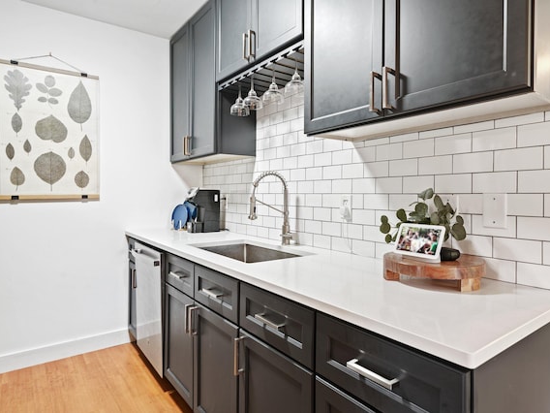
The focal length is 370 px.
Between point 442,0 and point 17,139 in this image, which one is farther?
point 17,139

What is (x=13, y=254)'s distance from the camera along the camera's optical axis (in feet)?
8.51

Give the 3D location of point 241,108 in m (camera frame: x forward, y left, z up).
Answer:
(2.14, 0.19, 0.57)

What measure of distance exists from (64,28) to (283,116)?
1820mm

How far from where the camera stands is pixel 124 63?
2.98m

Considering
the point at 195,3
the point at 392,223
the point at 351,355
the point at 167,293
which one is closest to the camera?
the point at 351,355

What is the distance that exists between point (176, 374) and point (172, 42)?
8.39ft

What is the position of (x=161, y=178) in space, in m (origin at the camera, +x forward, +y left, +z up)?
(3.17, 0.97, 0.24)

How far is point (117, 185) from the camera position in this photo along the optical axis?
2974 millimetres

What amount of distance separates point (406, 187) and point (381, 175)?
5.9 inches

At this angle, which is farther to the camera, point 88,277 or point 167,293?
point 88,277

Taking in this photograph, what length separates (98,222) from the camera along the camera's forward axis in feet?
9.50

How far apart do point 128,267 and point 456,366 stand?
9.13ft

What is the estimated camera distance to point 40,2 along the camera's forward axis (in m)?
2.60

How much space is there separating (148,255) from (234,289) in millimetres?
1161

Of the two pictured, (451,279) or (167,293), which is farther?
(167,293)

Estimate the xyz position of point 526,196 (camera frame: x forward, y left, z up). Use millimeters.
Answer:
(1155, -804, 32)

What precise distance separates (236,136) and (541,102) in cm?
180

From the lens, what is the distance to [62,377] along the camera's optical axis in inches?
96.6

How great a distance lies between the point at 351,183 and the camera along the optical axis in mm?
1798

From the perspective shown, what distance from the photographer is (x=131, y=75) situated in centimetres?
301

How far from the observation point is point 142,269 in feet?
8.26

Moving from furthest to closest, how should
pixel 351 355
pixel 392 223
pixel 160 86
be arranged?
1. pixel 160 86
2. pixel 392 223
3. pixel 351 355
